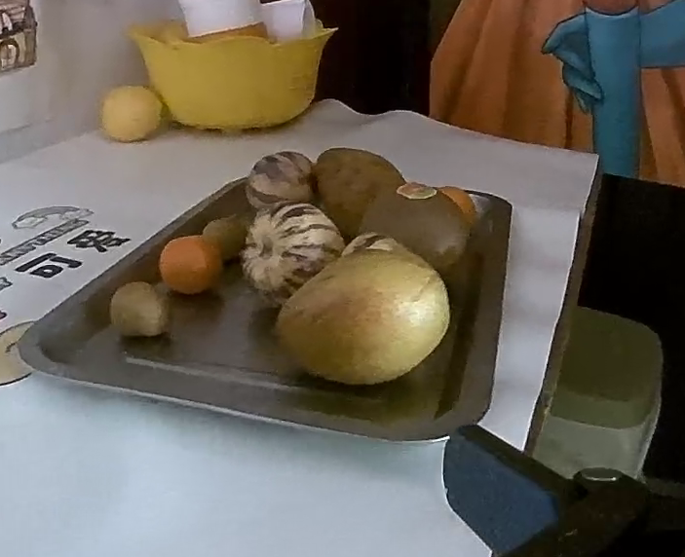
Given point (137,398) and point (391,436), return the one closer to the camera. Answer in a sentence.

I'd say point (391,436).

Are the camera and point (535,202) more than 20 cm apart? Return a boolean.

true

Checking: how far is point (146,360) from my camera right now? Tell me briefly.

Somewhere near 32.4 cm.

Estimate the camera's range to point (501,413). Answer in a sentence.

Its depth is about 29.3 cm.

From the camera's point of view, is point (199,328) more than 15 cm away? Return a boolean.

true

What is the true 3D distance from point (199,328) to point (146,360)? Answer in a sentence.

It comes to 3.7 cm.

Could you tell me how far apart point (453,152) and point (391,436) really are? Tell me briefly.

Approximately 46.5 cm.

Along the viewing direction, how far away is point (453,152)? Tell me briefly.

67.5 cm.

